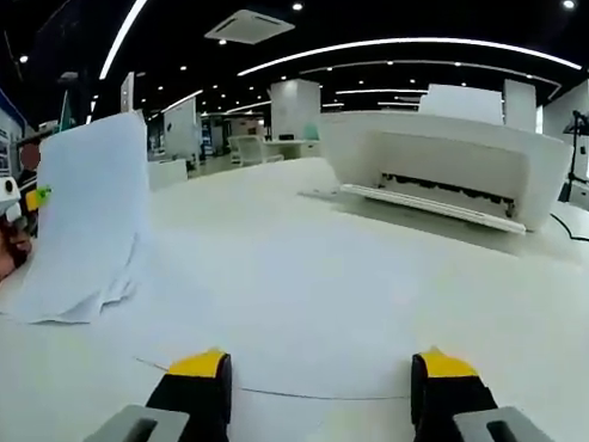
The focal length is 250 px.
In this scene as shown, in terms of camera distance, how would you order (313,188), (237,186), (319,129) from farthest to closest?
(237,186)
(313,188)
(319,129)

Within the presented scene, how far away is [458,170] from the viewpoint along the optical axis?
0.330m

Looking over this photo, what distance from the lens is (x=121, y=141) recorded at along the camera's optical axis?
268 mm

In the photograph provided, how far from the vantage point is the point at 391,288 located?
175mm

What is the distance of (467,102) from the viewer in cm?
47.5

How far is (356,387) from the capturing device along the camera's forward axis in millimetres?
98

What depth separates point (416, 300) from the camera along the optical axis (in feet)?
0.519

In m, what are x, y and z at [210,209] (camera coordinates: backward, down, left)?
(-0.409, -0.021, 0.141)

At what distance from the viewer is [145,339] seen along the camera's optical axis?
131 millimetres

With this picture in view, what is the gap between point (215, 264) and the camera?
0.227m

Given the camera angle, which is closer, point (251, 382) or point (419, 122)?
point (251, 382)

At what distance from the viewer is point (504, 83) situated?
3238mm

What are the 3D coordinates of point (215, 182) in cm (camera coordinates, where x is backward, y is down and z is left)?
(-66.8, -10.9, 21.8)

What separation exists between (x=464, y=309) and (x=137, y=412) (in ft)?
0.639

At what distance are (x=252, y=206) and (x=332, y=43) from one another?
4583mm

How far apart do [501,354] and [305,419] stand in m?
0.119

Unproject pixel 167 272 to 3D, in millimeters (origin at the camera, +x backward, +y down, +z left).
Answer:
(-214, 46, 121)

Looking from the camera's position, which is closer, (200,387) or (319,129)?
(200,387)

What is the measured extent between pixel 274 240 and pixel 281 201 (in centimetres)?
16.6

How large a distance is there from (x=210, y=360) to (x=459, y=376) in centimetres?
10.2

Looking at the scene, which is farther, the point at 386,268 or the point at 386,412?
the point at 386,268

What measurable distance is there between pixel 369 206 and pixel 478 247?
0.189 meters

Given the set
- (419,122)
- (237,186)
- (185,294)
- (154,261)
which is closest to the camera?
(185,294)
